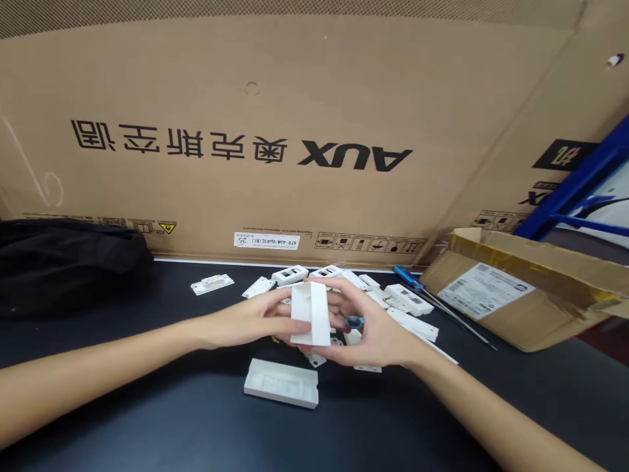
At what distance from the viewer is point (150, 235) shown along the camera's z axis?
1.258 ft

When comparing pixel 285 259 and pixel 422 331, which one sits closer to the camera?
pixel 422 331

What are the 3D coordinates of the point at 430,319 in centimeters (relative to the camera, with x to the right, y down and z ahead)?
(21.0, 21.0, 46.2)

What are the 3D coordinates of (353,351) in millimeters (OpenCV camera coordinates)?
(33, 144, 211)

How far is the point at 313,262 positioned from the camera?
20.21 inches

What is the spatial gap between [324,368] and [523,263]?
1.162ft

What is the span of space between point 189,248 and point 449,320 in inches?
21.18

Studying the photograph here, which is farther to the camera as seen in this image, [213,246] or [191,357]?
[213,246]

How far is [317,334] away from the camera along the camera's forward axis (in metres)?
0.204

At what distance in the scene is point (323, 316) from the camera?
0.723ft

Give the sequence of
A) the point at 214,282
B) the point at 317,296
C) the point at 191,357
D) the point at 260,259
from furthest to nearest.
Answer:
the point at 260,259 → the point at 214,282 → the point at 191,357 → the point at 317,296

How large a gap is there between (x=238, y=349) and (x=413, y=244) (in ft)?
1.534

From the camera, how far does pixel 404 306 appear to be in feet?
1.457

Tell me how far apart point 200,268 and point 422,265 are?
0.536 meters

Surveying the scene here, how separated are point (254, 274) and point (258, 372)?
24.1 cm

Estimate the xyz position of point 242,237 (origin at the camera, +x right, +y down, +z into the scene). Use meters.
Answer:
(-0.159, 0.004, 0.432)

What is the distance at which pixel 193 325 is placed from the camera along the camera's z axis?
0.192 m

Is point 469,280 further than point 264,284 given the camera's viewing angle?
Yes

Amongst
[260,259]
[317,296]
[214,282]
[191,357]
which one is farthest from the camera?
[260,259]

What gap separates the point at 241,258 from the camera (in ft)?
1.468

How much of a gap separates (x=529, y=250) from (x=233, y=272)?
1.842 ft

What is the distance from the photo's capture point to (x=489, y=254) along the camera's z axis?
42.8 cm

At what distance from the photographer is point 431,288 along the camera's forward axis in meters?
0.519
